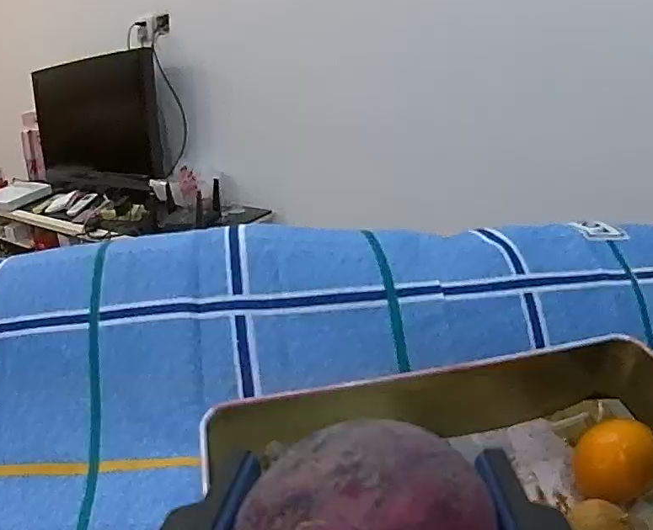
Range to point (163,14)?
About 1.549m.
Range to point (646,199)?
About 0.991m.
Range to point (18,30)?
About 2.052m.
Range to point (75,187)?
About 1.871m.
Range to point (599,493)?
About 0.167m.
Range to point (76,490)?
About 0.193m.
